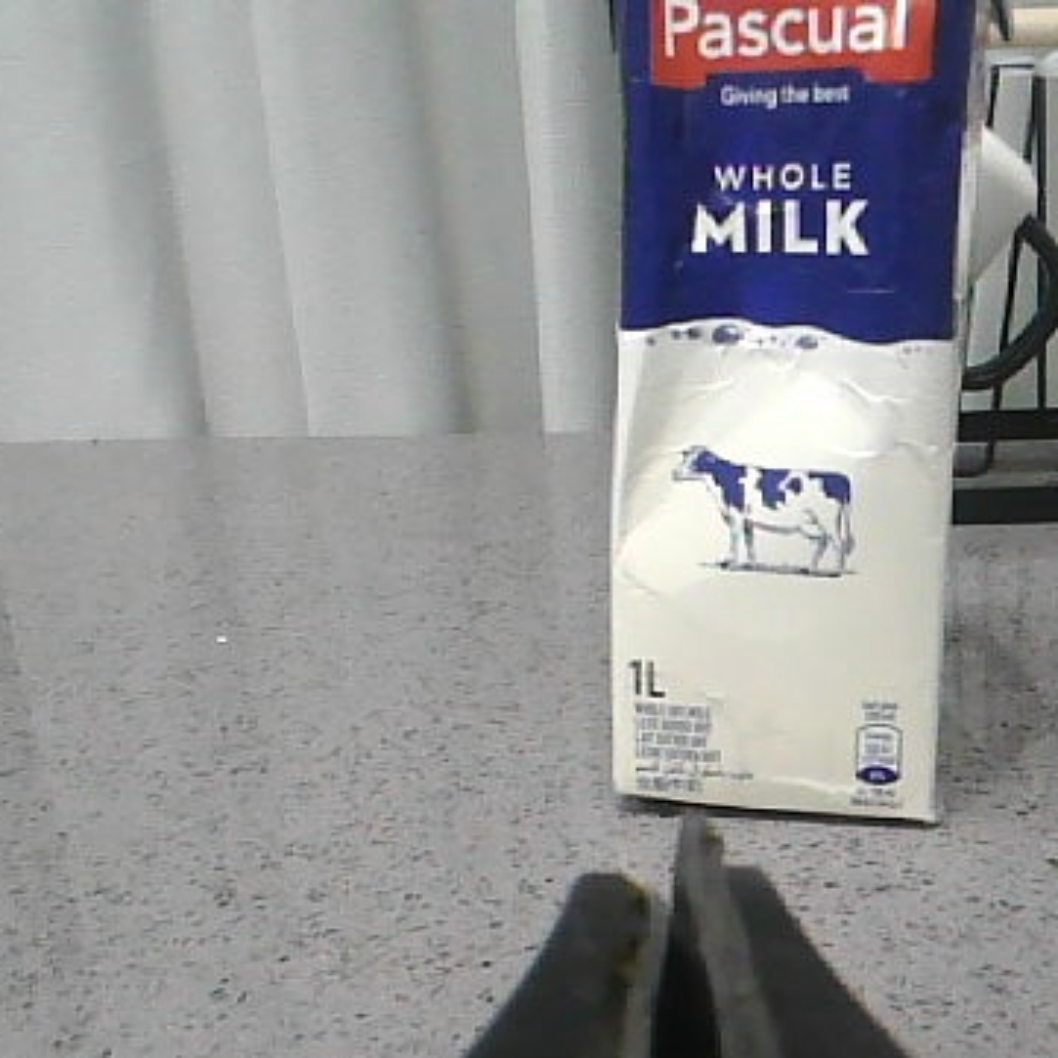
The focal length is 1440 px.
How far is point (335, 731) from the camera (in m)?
0.394
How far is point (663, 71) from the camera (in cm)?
28.1
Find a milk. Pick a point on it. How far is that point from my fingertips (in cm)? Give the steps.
Where the fingertips would meet: pixel (656, 1055), depth ≈ 11.6 cm
Milk: pixel (786, 408), depth ≈ 29.7 cm
Forward = object depth − fingertip depth = 29.7 − 11.6 = 18.1 cm
Right of the fingertips ≈ 2.6 cm
Down from the fingertips ≈ -8.2 cm
Total distance = √(forward² + right² + down²) = √(18.1² + 2.6² + (-8.2)²) = 20.0 cm
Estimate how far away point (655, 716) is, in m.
0.327
